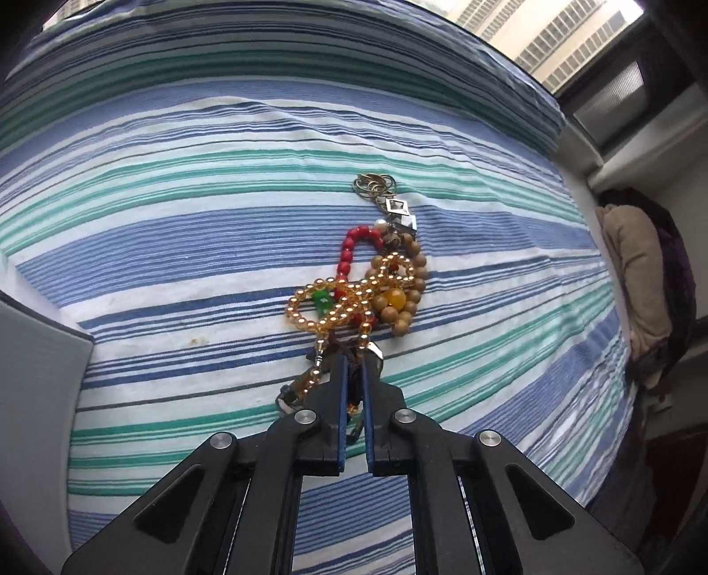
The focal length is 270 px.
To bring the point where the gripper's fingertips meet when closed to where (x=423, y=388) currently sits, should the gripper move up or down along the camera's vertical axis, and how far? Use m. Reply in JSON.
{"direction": "down", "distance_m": 0.038}

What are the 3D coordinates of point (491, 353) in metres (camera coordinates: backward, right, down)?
(-0.229, 0.133, 0.057)

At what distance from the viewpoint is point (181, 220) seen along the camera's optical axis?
6.60 inches

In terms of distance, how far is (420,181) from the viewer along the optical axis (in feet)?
0.870

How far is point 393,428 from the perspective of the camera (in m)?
0.076

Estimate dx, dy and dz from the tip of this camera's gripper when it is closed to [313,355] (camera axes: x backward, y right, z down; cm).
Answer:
(-3.9, -2.4, 0.5)

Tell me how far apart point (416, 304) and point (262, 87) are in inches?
11.49

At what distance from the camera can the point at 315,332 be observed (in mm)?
179

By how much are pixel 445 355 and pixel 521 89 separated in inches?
21.08

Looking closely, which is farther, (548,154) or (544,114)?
(548,154)

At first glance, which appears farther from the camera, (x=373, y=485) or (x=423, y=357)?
(x=423, y=357)

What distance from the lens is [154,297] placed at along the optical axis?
0.480 feet

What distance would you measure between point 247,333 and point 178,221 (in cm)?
9.9

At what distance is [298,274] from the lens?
0.616ft

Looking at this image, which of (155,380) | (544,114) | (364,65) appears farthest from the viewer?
(544,114)

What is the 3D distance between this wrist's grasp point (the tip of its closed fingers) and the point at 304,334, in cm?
5.6

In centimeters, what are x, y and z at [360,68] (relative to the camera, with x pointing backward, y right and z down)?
(-28.1, 1.2, -30.9)

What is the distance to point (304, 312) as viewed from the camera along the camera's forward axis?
0.591 feet

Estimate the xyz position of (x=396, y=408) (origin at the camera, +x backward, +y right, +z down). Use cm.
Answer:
(-8.6, 1.5, 4.0)

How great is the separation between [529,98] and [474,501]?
0.644 metres

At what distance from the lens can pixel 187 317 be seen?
15.2cm

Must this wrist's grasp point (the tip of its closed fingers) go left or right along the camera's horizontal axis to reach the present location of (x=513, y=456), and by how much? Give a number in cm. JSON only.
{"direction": "right", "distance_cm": 4.5}

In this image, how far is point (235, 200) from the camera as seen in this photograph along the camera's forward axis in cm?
18.7

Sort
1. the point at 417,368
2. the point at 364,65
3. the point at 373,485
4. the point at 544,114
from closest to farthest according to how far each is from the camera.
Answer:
1. the point at 373,485
2. the point at 417,368
3. the point at 364,65
4. the point at 544,114

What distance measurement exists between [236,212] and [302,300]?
0.275 feet
